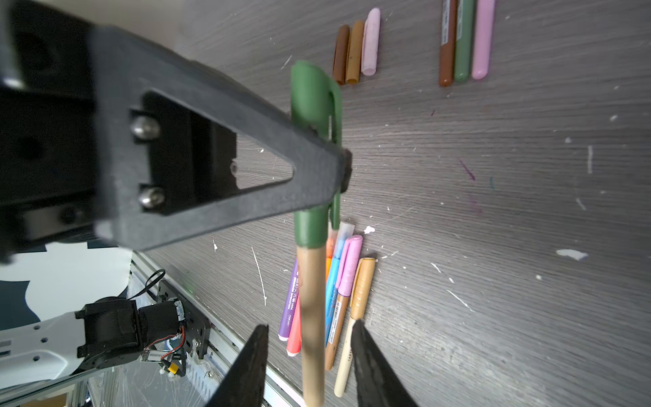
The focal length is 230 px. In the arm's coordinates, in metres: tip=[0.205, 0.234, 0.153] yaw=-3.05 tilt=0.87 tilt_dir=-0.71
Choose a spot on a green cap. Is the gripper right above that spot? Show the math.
Green cap: pixel (312, 98)
Where the gripper would land: (310, 335)
Offset right in the image ≈ 0.021 m
Offset up in the image ≈ 0.078 m
Image right, in the arm's axes = (cos(yaw), sin(yaw)) = (cos(-3.05), sin(-3.05)) = (-0.996, -0.091)
Image up, in the arm's axes = (-sin(yaw), cos(yaw)) = (0.091, -0.996)
Move = offset right * image right + offset up * image up = 0.021 * (-0.996, -0.091) + 0.078 * (0.091, -0.996) = (-0.014, -0.080) m
Goal = tip + move = (0.205, 0.234) + (-0.014, -0.080) = (0.191, 0.154) m
Length of the move = sqrt((-0.014)^2 + (-0.080)^2) = 0.081 m
Lined up (within 0.02 m)? 0.081 >= 0.02, so no
